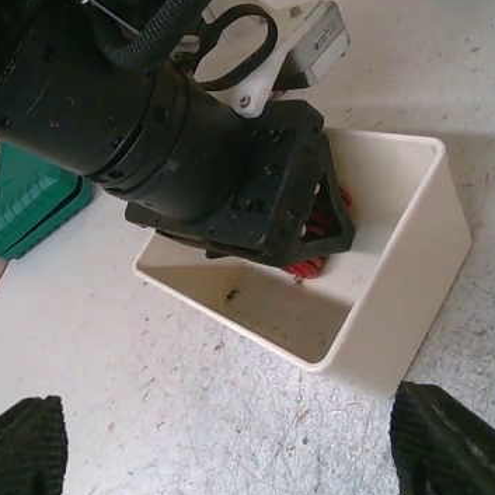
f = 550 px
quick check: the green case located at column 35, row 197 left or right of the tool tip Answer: left
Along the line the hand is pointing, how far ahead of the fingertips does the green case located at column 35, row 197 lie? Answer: about 39 centimetres
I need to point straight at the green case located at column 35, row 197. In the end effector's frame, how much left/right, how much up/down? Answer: left by 17 centimetres, then down by 13 centimetres
